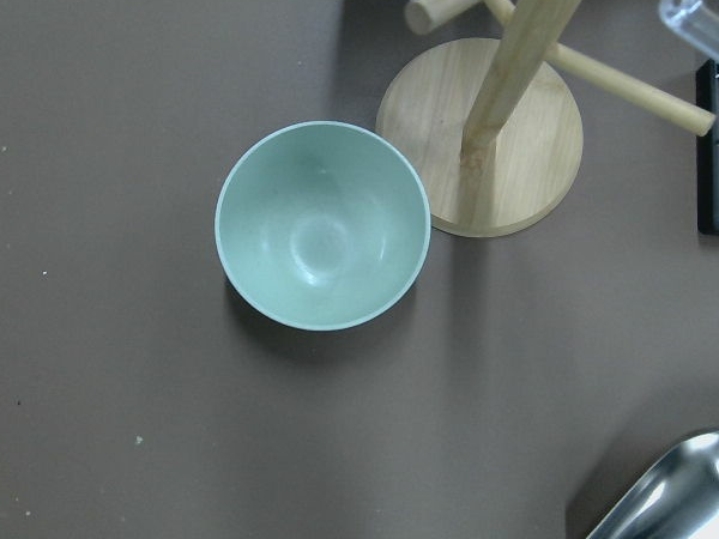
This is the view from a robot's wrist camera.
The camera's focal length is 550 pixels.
<question>Is the spot at 260,101 more than 200 millimetres from where the picture was taken?</question>
<answer>Yes</answer>
<question>Is the spot at 84,387 more than 200 millimetres from where the picture was taken?</question>
<answer>Yes</answer>
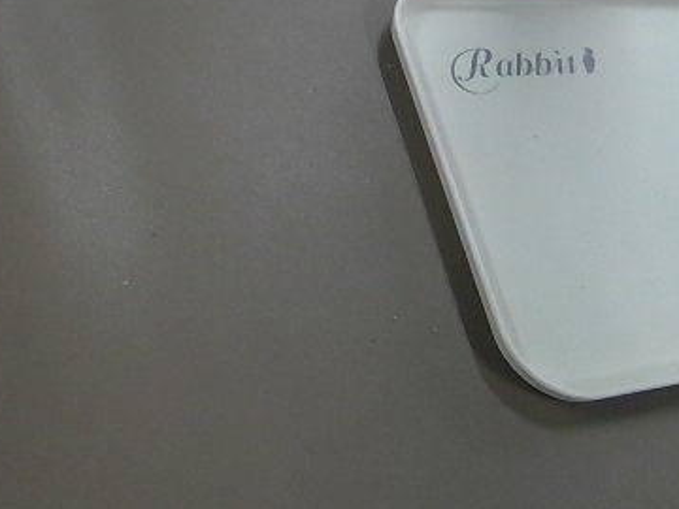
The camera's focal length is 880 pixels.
<question>Is the spot at 225,283 more than 700 millimetres from where the picture was taken?</question>
<answer>No</answer>
<question>Is the spot at 208,440 more than 700 millimetres from where the picture was taken?</question>
<answer>No</answer>
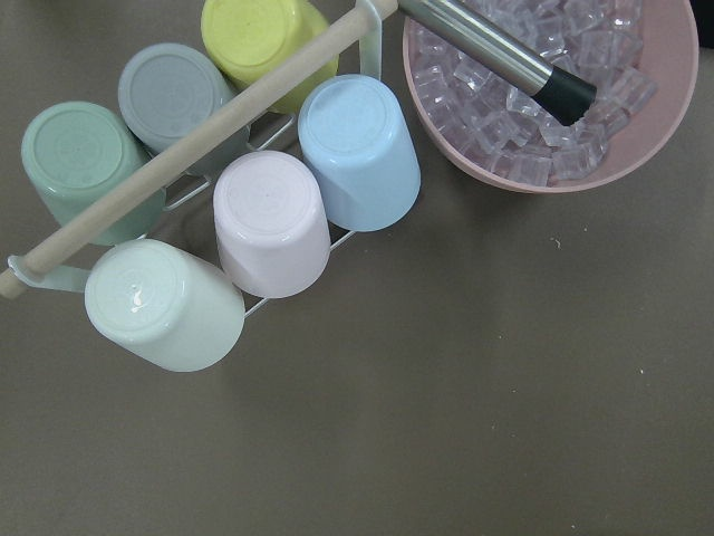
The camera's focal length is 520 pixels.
<question>Is the spot at 488,386 more than 500 millimetres from where the picture was taken?</question>
<answer>No</answer>
<question>Is the spot at 290,209 more than 500 millimetres from where the picture was taken?</question>
<answer>No</answer>
